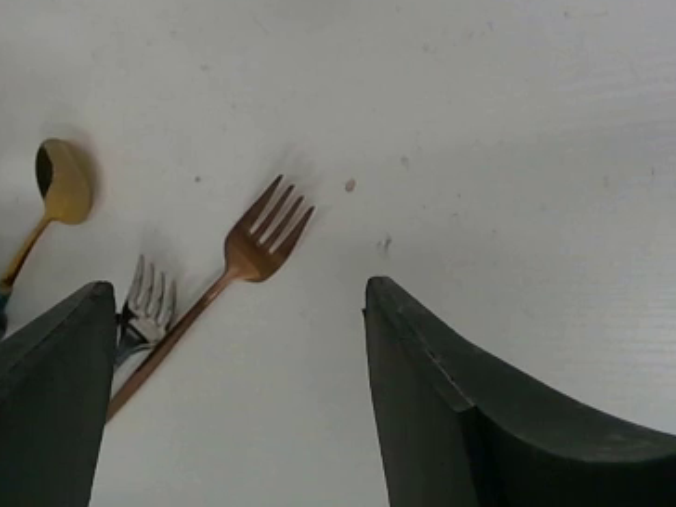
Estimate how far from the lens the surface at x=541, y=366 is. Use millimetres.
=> 287 millimetres.
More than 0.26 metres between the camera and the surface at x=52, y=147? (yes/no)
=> Yes.
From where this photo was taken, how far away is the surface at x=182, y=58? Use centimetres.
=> 30.1 centimetres.
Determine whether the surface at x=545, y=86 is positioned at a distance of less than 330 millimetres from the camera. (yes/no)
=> Yes.
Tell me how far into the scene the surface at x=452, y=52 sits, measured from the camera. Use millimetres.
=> 263 millimetres.
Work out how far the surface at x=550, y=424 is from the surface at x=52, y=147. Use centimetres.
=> 29.9 centimetres.
